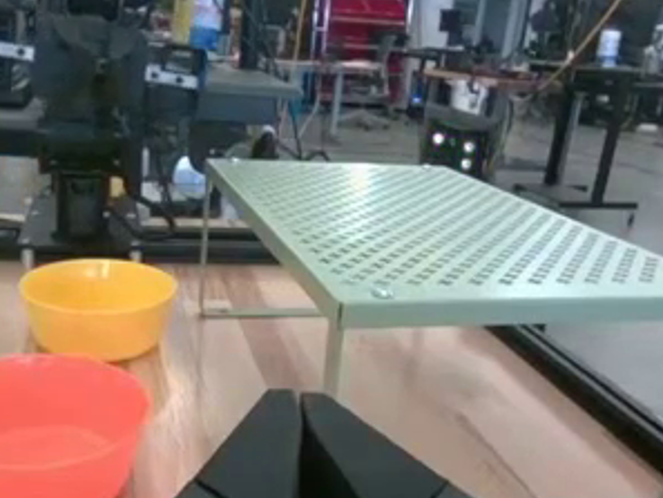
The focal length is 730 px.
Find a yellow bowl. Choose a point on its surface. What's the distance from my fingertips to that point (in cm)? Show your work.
Where the fingertips would meet: pixel (299, 421), depth: about 10.9 cm
Yellow bowl: pixel (128, 286), depth: about 60.7 cm
Ahead = object depth - fingertip depth = 60.7 - 10.9 = 49.8 cm
Right of the fingertips: about -9.4 cm
Down from the fingertips: about -2.8 cm
Straight-line distance = sqrt(ahead^2 + right^2 + down^2) = sqrt(49.8^2 + (-9.4)^2 + (-2.8)^2) = 50.8 cm
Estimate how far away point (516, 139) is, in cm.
455.7
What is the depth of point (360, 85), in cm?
436.0
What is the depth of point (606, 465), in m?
0.45
